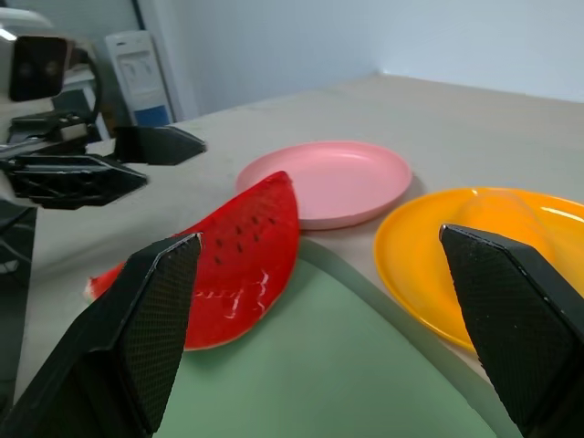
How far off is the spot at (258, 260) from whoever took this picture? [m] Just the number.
0.244
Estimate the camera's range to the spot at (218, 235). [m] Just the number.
0.227
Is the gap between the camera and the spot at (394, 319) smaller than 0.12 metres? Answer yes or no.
no
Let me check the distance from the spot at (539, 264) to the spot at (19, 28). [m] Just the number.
0.261
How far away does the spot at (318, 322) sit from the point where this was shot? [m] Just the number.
0.241
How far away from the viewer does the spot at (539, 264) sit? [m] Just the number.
0.070
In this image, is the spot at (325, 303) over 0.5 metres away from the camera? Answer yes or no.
no
